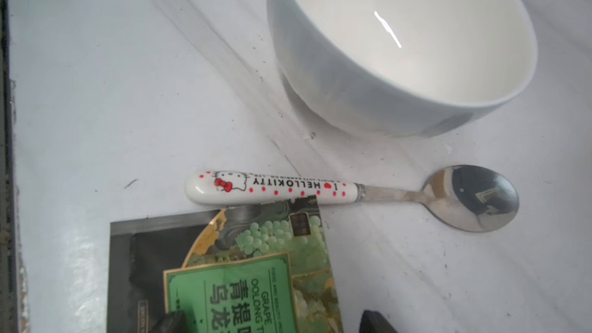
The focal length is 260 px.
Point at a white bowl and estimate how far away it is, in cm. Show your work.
Pixel: (315, 83)
Opposite edges: (272, 39), (536, 39)
Apparent size = 536 − 272 = 264 px
True size ≈ 11.4 cm
Distance from the camera = focal length × true size ÷ apparent size = 260 × 11.4 ÷ 264 = 11.2 cm
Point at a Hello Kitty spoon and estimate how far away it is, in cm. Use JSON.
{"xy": [273, 186], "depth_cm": 12.0}
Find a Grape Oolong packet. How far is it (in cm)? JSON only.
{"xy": [233, 288], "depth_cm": 10.2}
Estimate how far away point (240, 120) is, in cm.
14.1
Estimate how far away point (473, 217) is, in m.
0.145
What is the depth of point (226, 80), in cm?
14.9
